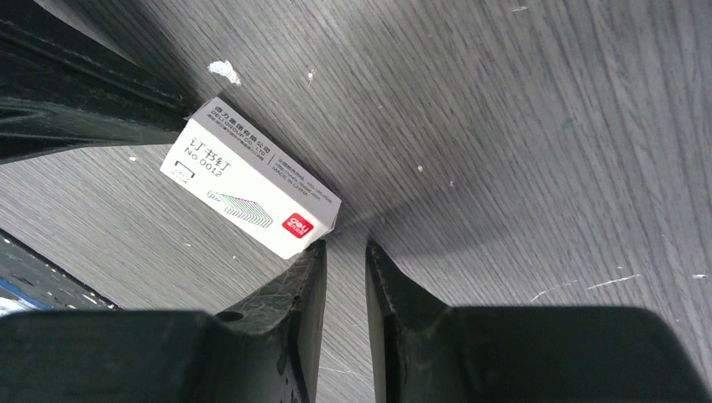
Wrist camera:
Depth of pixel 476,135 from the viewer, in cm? About 10.6 cm.
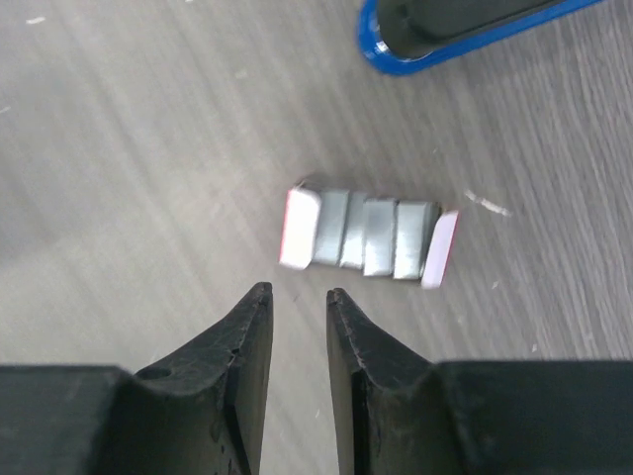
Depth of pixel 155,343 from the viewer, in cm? About 23.2 cm.
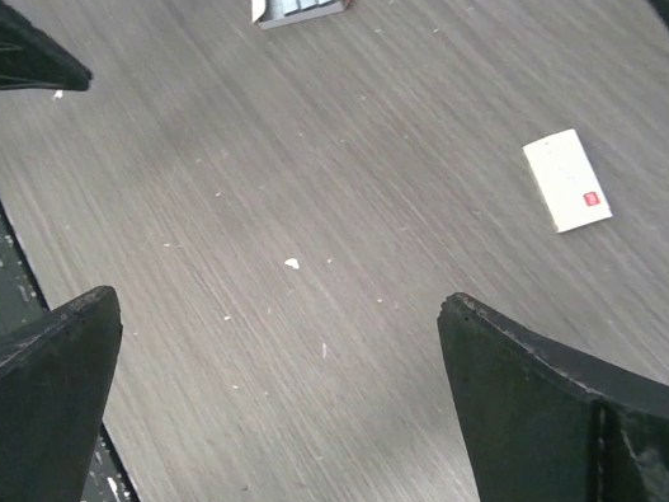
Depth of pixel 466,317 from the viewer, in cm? About 13.2 cm.
